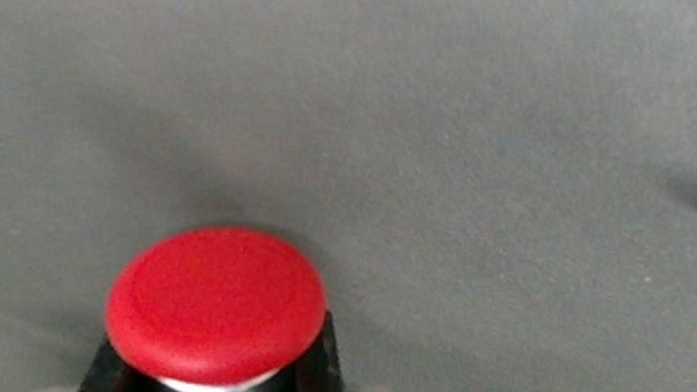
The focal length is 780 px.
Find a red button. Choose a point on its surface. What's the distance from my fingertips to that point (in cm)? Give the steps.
Where the fingertips would meet: at (224, 389), depth ≈ 16.4 cm
Red button: at (219, 306), depth ≈ 13.6 cm
Forward = object depth − fingertip depth = 13.6 − 16.4 = -2.8 cm
Right of the fingertips ≈ 0.1 cm
Down from the fingertips ≈ -2.5 cm
Straight-line distance = √(forward² + right² + down²) = √((-2.8)² + 0.1² + (-2.5)²) = 3.8 cm
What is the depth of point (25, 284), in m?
0.17
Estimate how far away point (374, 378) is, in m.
0.17
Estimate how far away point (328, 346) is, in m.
0.14
